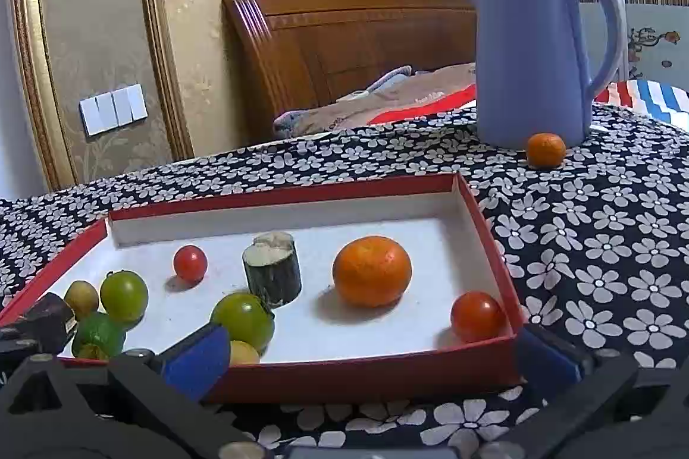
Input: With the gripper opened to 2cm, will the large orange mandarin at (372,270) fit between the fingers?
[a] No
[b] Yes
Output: a
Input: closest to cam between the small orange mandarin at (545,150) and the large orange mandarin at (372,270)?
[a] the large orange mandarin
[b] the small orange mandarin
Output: a
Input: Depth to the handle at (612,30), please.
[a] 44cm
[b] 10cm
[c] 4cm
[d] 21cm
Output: a
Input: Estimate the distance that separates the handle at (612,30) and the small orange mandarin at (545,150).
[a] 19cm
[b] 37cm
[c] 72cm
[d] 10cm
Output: a
